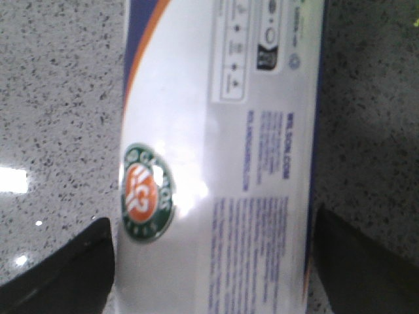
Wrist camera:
The gap from the gripper tips to the tennis can @ column 219, row 158 is around 4.0 centimeters.
